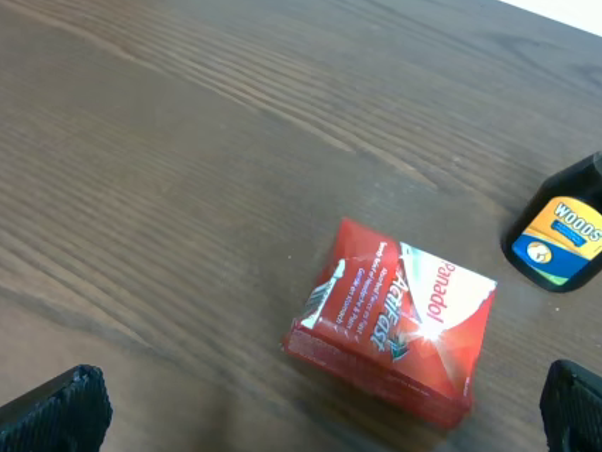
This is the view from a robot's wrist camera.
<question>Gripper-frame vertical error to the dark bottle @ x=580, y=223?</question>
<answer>Move the gripper 1.2 in down.</answer>
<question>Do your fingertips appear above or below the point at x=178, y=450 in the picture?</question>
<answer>In the picture, the fingertips are above the point at x=178, y=450.</answer>
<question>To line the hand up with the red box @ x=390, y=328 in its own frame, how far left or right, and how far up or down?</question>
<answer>The gripper should go 1.3 in right and 2.3 in down.</answer>
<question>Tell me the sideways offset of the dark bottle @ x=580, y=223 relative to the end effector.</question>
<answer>Just about 5.3 in right.</answer>
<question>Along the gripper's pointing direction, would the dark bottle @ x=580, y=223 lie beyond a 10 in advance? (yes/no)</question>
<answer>No</answer>
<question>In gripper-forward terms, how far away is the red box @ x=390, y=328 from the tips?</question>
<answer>Estimated 3.6 in.</answer>
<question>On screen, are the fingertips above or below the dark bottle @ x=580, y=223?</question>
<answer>The fingertips appear below the dark bottle @ x=580, y=223 in the shot.</answer>
